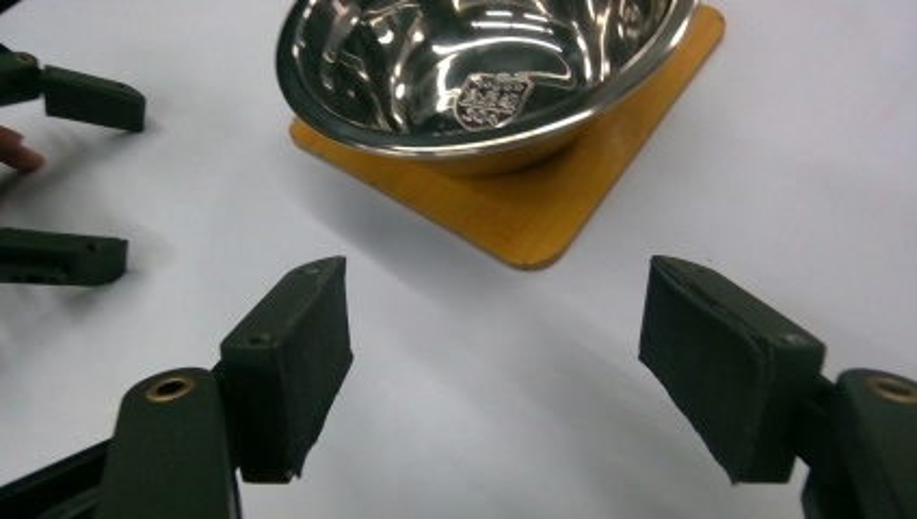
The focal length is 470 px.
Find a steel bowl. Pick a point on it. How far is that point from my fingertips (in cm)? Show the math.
Where the fingertips would meet: pixel (494, 286), depth ≈ 11.2 cm
Steel bowl: pixel (463, 83), depth ≈ 19.9 cm
Forward = object depth - fingertip depth = 19.9 - 11.2 = 8.7 cm
Right of the fingertips ≈ -0.6 cm
Down from the fingertips ≈ -8.1 cm
Straight-line distance = √(forward² + right² + down²) = √(8.7² + (-0.6)² + (-8.1)²) = 11.9 cm
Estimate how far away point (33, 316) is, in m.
0.20
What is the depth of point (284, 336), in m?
0.07
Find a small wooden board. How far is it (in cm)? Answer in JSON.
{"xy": [520, 210], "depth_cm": 16.5}
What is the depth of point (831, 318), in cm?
13.0
